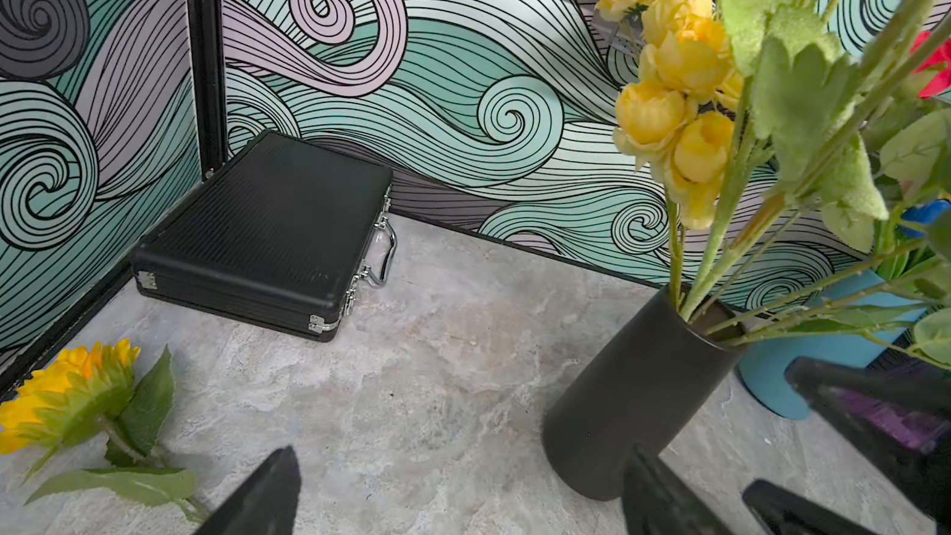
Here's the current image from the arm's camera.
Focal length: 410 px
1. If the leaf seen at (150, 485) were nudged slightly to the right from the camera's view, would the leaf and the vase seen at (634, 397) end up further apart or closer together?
Closer together.
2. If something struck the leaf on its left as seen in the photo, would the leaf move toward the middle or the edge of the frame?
The middle.
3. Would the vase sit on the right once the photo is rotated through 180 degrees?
No.
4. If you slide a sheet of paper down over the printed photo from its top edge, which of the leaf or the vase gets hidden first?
The vase.
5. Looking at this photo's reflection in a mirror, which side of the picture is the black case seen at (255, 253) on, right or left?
Right.
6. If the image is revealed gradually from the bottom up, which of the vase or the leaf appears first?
The leaf.
